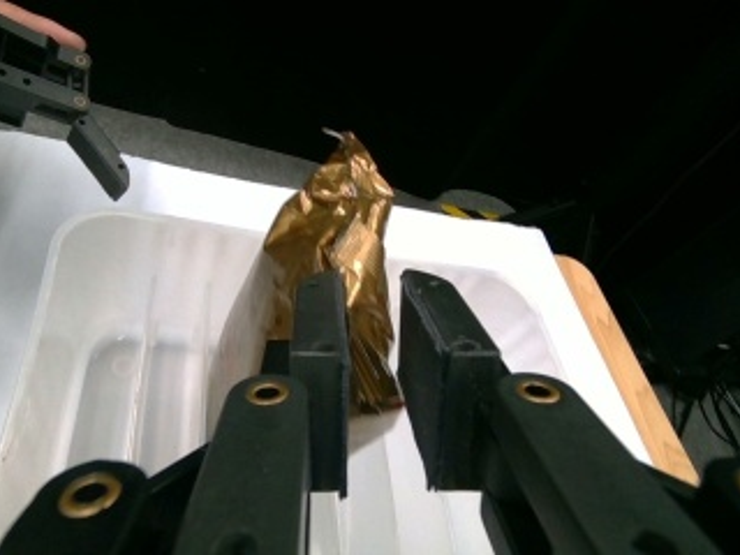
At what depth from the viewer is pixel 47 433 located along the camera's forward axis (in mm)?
195

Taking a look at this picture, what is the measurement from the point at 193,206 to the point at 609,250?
128.1cm

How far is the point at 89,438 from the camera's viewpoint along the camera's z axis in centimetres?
23.0

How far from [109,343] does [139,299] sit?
38 millimetres

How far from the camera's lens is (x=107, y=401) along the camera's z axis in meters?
0.243

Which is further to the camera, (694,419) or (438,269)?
(694,419)

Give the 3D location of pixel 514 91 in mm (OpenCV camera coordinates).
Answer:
(325, -423, 1171)

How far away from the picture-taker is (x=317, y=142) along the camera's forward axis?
3.995 feet

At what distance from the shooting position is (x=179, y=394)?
26.0cm

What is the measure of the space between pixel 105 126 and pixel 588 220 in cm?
118.9

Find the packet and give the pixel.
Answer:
[341,267]

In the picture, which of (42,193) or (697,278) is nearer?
(42,193)

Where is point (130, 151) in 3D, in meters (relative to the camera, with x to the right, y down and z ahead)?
(-0.523, -0.275, 1.051)

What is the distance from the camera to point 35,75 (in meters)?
0.228

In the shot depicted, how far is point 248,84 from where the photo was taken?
3.488ft

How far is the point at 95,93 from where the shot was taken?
1034mm

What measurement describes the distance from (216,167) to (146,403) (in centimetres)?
96.5
